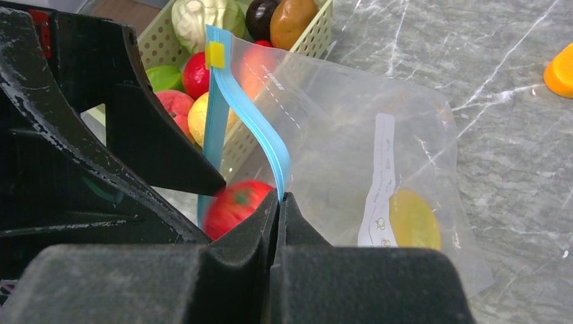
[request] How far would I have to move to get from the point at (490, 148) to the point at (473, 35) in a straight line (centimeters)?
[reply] Around 16.2 cm, point to point.
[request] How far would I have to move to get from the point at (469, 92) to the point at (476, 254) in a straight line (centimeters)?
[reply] Around 19.7 cm, point to point.
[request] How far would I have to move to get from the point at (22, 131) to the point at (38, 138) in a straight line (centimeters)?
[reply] Around 0.5 cm, point to point.
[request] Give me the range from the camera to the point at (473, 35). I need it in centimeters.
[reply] 38.9 cm.
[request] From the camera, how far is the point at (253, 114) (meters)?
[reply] The depth is 0.152 m.
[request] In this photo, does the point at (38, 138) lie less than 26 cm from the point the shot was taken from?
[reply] yes
